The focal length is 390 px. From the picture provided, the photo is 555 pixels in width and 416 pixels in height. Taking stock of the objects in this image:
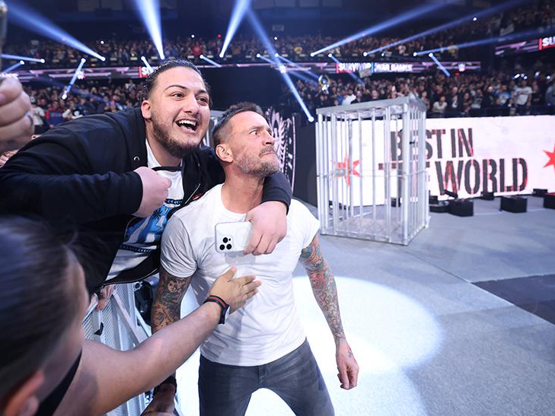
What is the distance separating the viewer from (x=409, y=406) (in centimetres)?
290

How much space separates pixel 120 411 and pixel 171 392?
963mm

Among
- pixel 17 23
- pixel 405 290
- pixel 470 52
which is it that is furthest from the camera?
pixel 470 52

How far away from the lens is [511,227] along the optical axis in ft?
26.4

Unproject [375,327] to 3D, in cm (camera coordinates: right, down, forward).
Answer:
(96, 118, 401)

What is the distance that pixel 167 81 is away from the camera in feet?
6.19

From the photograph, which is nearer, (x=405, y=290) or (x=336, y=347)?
(x=336, y=347)

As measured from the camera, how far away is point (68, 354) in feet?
2.44

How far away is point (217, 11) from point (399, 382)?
78.1 feet

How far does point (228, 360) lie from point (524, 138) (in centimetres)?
1180

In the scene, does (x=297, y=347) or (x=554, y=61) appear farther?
(x=554, y=61)

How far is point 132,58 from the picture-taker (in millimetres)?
18910

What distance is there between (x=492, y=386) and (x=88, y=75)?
19.9m

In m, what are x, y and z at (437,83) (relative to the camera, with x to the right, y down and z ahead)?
(7.55, -5.96, 19.60)

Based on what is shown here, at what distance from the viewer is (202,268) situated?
72.5 inches

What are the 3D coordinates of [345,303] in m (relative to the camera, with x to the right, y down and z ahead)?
(0.75, 1.07, 4.55)

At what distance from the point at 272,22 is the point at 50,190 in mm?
25300

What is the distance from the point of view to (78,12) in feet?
71.0

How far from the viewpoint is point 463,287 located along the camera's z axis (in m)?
5.03

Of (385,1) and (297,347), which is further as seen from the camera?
(385,1)

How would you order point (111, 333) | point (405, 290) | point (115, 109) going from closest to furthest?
point (111, 333), point (405, 290), point (115, 109)

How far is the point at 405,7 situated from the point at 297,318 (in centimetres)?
2685

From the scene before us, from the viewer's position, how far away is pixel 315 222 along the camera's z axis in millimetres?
2077
